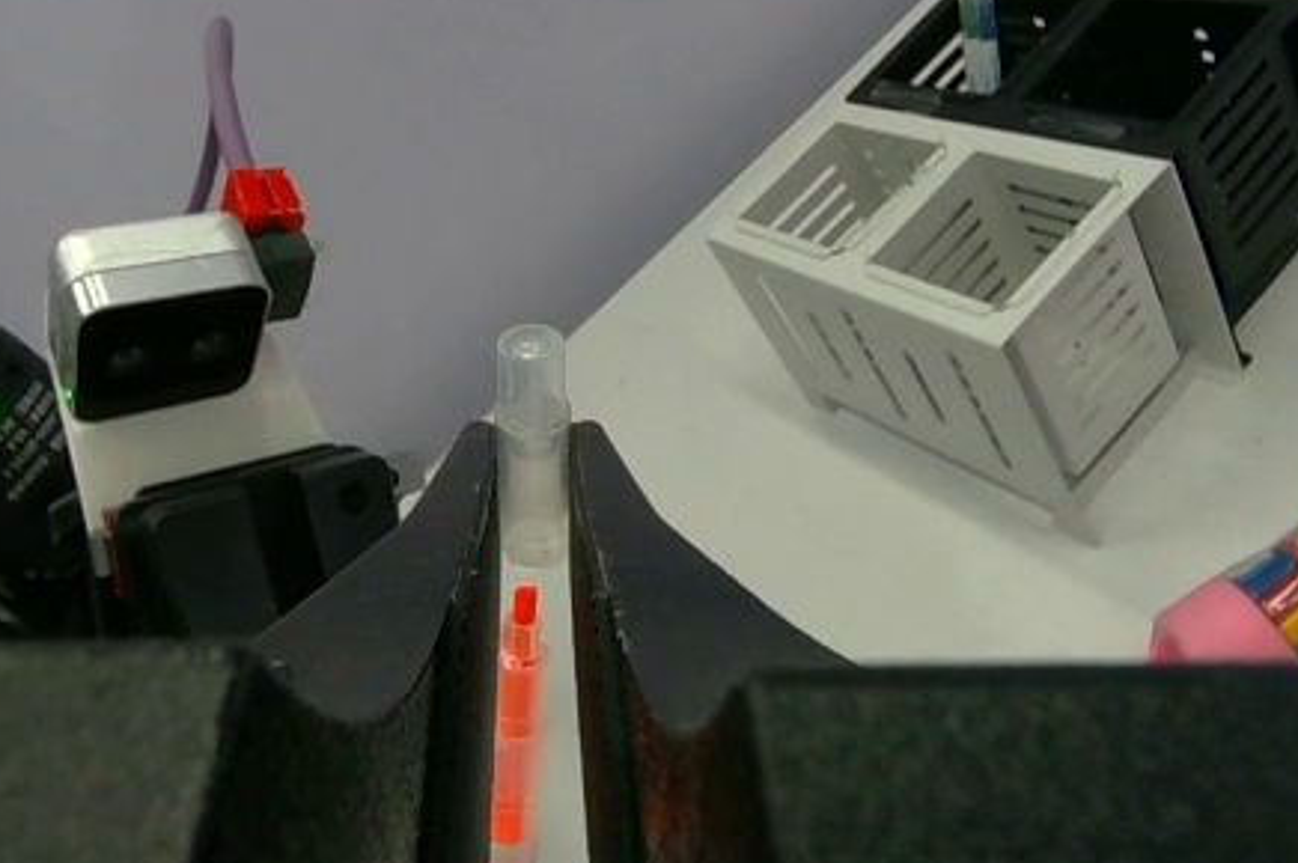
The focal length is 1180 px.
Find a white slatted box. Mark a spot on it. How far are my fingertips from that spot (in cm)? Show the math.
Where the fingertips would meet: pixel (536, 424), depth ≈ 14.9 cm
White slatted box: pixel (918, 302), depth ≈ 47.1 cm
Ahead = object depth - fingertip depth = 47.1 - 14.9 = 32.2 cm
Right of the fingertips ≈ 15.1 cm
Down from the fingertips ≈ -1.0 cm
Straight-line distance = √(ahead² + right² + down²) = √(32.2² + 15.1² + (-1.0)²) = 35.6 cm
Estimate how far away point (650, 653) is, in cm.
7.5
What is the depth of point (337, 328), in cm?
80.5
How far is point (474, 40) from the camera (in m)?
0.796
